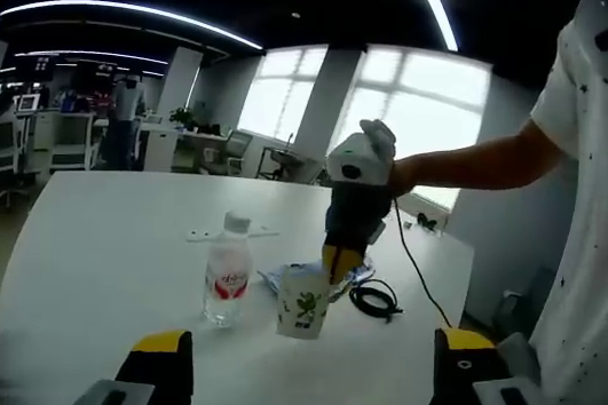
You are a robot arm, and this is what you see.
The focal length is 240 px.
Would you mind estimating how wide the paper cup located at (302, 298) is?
5.7cm
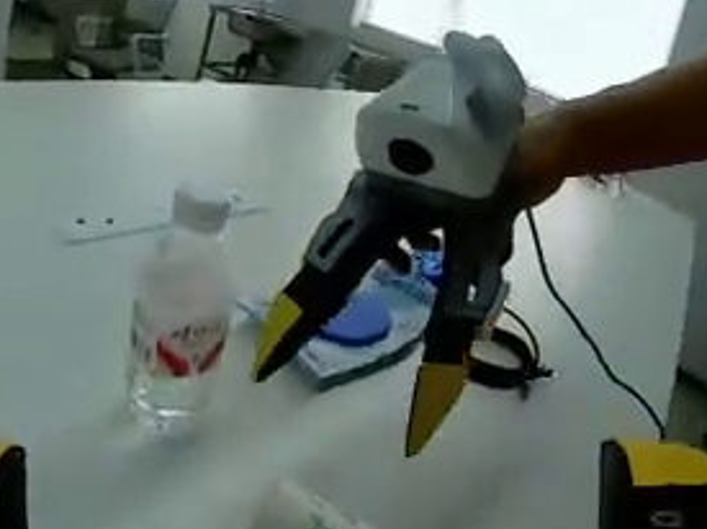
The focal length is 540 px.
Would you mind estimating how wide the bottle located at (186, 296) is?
5.8cm
